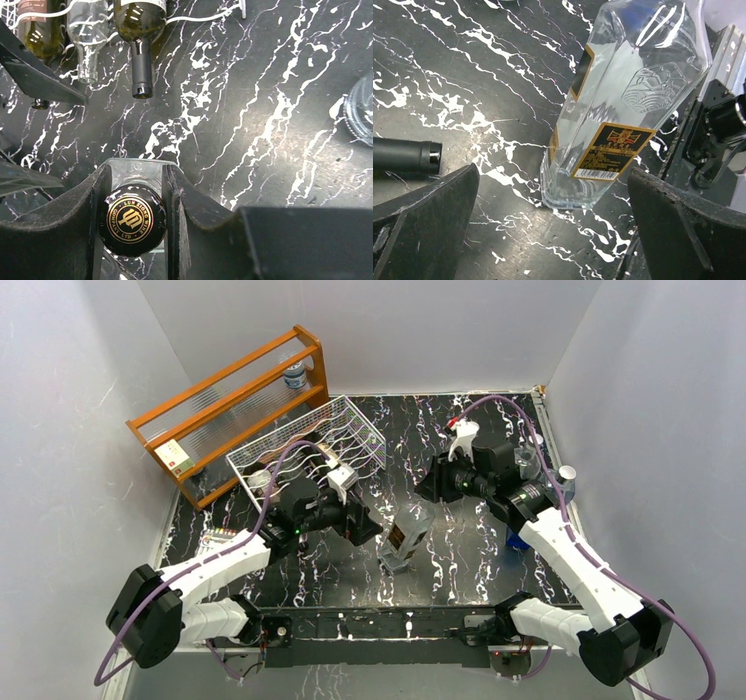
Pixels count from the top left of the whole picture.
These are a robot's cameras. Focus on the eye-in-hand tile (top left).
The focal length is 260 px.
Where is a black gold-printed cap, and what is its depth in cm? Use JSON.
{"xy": [132, 218], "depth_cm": 10.6}
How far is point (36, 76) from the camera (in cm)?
25.5
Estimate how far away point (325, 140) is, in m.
0.305
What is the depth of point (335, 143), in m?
0.301
